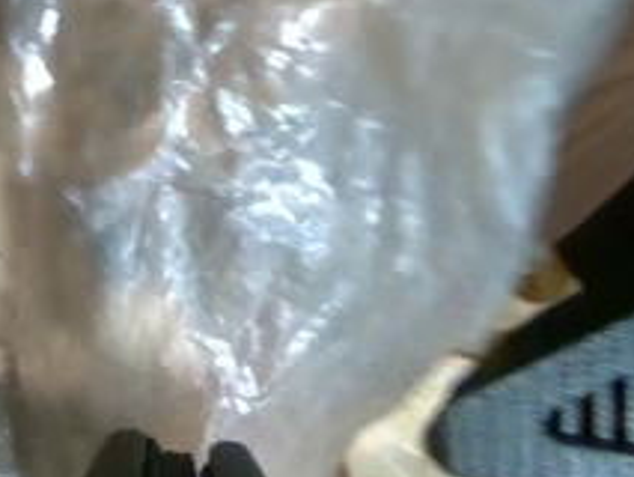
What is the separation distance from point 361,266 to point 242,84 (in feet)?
0.109

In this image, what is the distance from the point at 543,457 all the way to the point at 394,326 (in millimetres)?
28

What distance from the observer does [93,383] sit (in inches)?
4.67

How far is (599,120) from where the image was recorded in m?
0.268

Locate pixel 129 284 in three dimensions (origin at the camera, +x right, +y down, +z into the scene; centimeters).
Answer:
(-2.4, 0.6, 12.0)

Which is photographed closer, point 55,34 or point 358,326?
point 55,34

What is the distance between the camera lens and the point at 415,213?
0.145 metres

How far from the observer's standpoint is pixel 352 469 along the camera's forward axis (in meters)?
0.157

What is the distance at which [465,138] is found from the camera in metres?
0.149

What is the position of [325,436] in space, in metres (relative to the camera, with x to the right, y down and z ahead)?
(0.001, 0.029, 0.149)

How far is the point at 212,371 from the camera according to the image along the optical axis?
5.06 inches

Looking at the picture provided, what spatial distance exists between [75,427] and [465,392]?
2.30 inches

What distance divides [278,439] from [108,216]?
0.044 m

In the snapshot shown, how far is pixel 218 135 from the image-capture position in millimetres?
125

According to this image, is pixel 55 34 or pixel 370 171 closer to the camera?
pixel 55 34

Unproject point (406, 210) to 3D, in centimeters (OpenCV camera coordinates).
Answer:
(1.2, -0.4, 14.4)

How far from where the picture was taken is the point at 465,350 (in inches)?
6.29

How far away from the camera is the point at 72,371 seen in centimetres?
11.7

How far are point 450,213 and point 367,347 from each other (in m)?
0.023

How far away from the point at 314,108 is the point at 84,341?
44 millimetres
